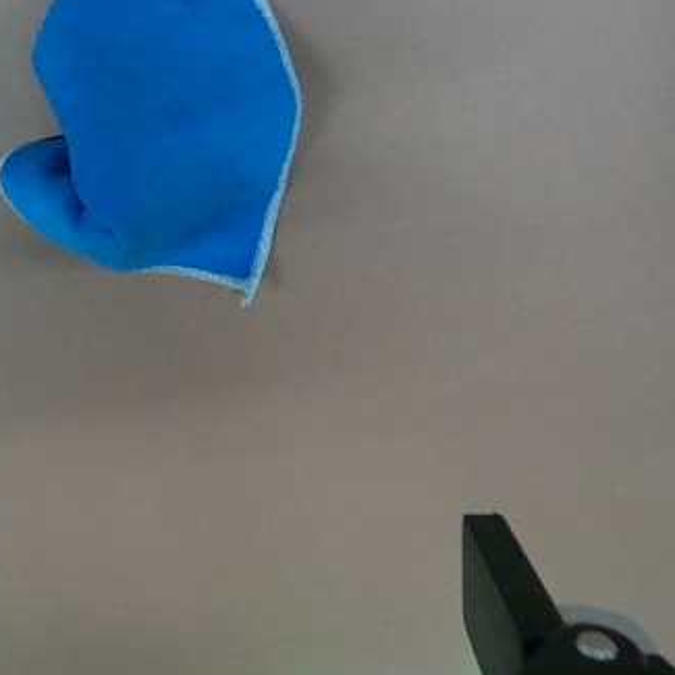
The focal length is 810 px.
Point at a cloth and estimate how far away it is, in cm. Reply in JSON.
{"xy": [165, 71], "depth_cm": 37.1}
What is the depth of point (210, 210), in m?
0.42
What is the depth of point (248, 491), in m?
0.52
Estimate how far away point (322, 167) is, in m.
0.42
